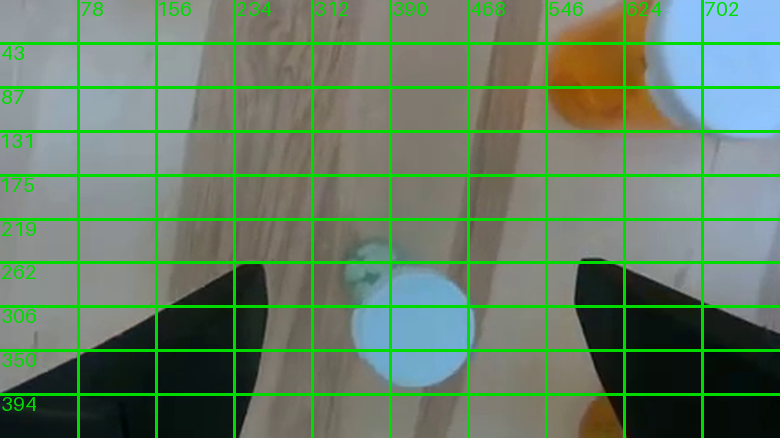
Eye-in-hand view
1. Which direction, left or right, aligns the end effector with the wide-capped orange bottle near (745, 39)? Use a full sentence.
To center on the wide-capped orange bottle near (745, 39), the arm must translate right.
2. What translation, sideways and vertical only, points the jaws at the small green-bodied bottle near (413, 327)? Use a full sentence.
For the TCP to aim directly at the small green-bodied bottle near (413, 327), the required in-plane correction is 0.0 centimeters to the left and 1.3 centimeters down.
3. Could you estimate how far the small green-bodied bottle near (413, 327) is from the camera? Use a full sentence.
The distance between the lens and the small green-bodied bottle near (413, 327) is 12.0 centimeters.
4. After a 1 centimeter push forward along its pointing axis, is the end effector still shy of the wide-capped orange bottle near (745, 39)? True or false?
True.
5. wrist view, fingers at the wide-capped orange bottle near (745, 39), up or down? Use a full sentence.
In the gripper's camera frame, the direction toward the wide-capped orange bottle near (745, 39) is up.
